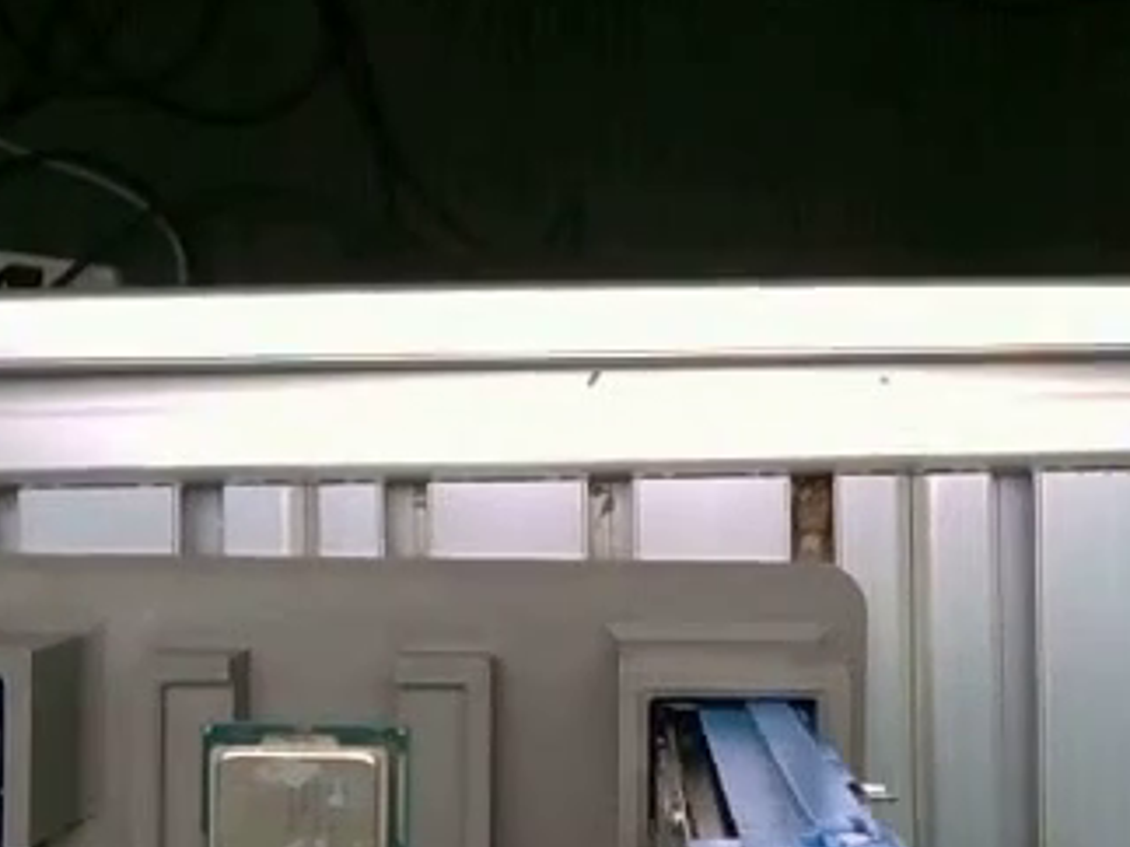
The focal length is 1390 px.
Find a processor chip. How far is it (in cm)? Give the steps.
Pixel: (302, 796)
Edge pixels: (208, 826), (397, 830)
Span in the image = √((397 - 208)² + (830 - 826)²) = 189 px
Physical span ≈ 3.4 cm
Distance = focal length · physical span / span in the image = 1390 · 3.4 / 189 = 25.0 cm
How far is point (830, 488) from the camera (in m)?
0.275
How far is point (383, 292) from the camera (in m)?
0.271
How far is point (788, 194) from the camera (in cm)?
109.9
